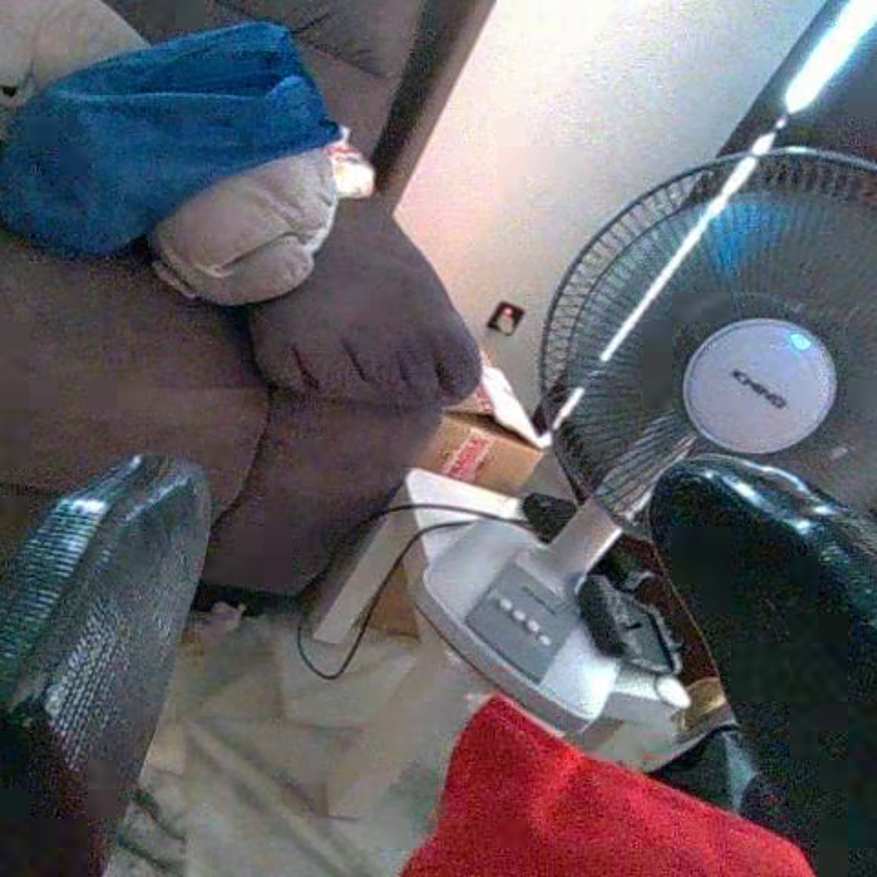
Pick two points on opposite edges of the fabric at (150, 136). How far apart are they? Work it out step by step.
Physical span ≈ 19.2 cm
Endpoints: (111, 58), (184, 202)
Span in the image = √((184 - 111)² + (202 - 58)²) = 161 px
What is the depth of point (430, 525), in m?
0.959
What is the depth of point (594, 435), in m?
0.680
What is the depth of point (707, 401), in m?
0.577
